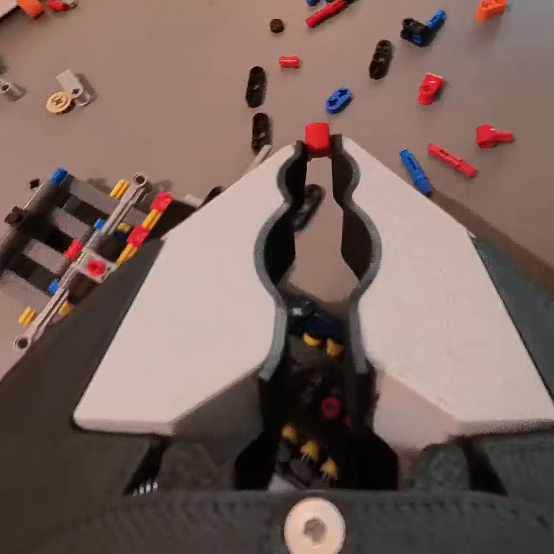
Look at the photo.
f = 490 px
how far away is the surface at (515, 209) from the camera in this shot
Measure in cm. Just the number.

19.6

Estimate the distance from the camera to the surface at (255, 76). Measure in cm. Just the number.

23.3

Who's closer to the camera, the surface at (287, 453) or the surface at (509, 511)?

surface at (509, 511)

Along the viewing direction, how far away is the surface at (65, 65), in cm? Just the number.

26.2

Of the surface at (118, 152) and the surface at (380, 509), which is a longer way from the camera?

surface at (118, 152)

